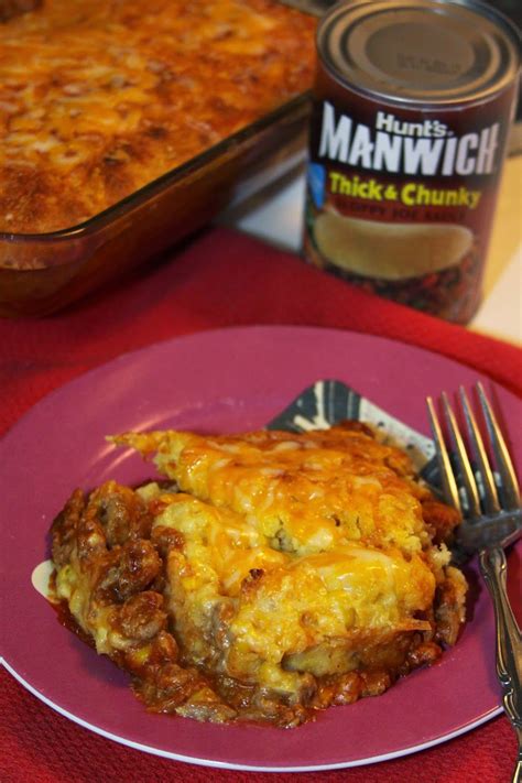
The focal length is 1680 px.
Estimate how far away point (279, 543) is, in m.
0.58
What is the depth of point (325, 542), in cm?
57.2
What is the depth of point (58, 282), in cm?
67.4
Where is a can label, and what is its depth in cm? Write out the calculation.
Pixel: (405, 195)
Opposite edges: (359, 94), (456, 321)
Size in pixels = √((456 - 359)² + (321 - 94)²) = 247 px
True size ≈ 10.3 cm
Depth = focal length · true size / size in pixels = 1680 · 10.3 / 247 = 70.1 cm
